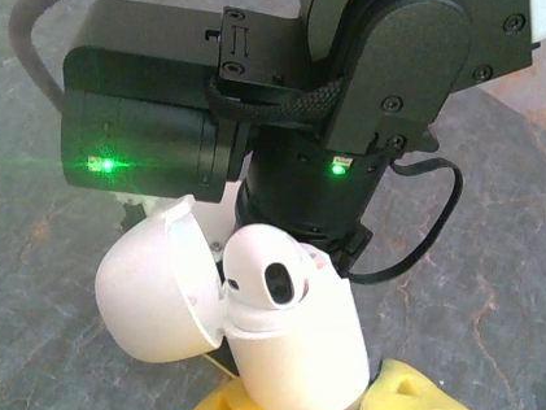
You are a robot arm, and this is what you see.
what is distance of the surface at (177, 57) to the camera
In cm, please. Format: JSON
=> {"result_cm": 16.8}
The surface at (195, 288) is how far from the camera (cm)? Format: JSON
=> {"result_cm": 7.0}
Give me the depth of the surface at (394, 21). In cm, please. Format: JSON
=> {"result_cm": 13.1}
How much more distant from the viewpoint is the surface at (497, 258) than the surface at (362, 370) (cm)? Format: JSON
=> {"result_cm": 38.2}
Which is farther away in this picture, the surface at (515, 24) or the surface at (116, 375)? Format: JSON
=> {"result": "surface at (116, 375)"}
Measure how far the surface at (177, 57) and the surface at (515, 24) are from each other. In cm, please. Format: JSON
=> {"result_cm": 10.4}
